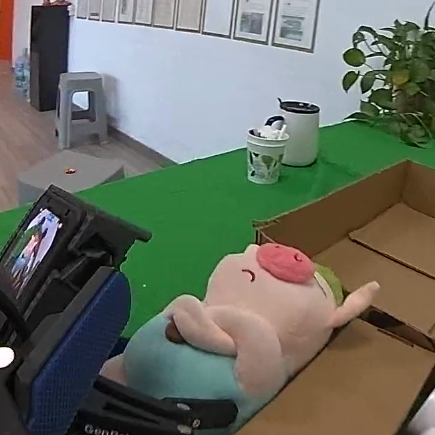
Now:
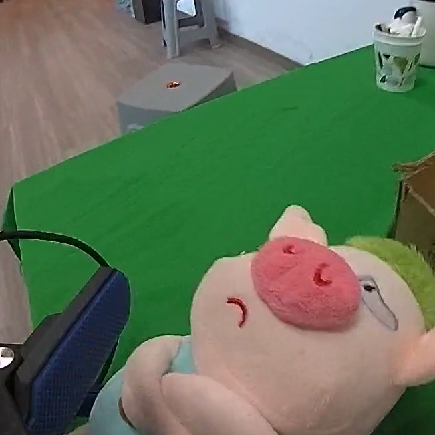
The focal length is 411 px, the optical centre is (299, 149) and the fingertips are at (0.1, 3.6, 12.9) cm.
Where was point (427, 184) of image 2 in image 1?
[278, 237]
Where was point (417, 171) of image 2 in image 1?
[268, 225]
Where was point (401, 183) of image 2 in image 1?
[257, 232]
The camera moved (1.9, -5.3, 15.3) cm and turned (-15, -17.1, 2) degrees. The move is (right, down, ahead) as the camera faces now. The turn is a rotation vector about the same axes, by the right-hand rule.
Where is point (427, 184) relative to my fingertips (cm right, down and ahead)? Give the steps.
Match in image 1: (278, 237)
Lens distortion: small
Without the rotation = (278, 237) rotated by (15, 17.1, -2) degrees = (404, 127)
Shift in y = 127 − 184 = -57 px
Pixels from centre = 127 − 149 = -22 px
Depth = (focal length × move down − pixels from centre × move ahead) ÷ shift = (411 × (-5.3) − (-22) × 15.3) ÷ (-57) = (-2178.3 − (-336.6)) ÷ (-57) = -1841.7 ÷ (-57) = 32.3 cm
Right of the camera ≈ 10.4 cm
Down from the camera ≈ 2.9 cm
From the fingertips = (right, down, depth) − fingertips = (10.4, 2.9, 32.3) − (0.1, 3.6, 12.9) = (10.3, -0.7, 19.4) cm
Would the fingertips close on that exact spot? no
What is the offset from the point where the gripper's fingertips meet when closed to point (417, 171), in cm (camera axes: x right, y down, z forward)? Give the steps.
Match in image 1: (268, 225)
Lens distortion: small
Without the rotation = (268, 225) rotated by (15, 17.1, -2) degrees = (393, 115)
Shift in y = 115 − 171 = -56 px
Pixels from centre = 115 − 149 = -34 px
Depth = (focal length × move down − pixels from centre × move ahead) ÷ shift = (411 × (-5.3) − (-34) × 15.3) ÷ (-56) = (-2178.3 − (-520.2)) ÷ (-56) = -1658.1 ÷ (-56) = 29.6 cm
Right of the camera ≈ 8.8 cm
Down from the camera ≈ 1.7 cm
From the fingertips = (right, down, depth) − fingertips = (8.8, 1.7, 29.6) − (0.1, 3.6, 12.9) = (8.7, -1.9, 16.7) cm
Would the fingertips close on that exact spot? no
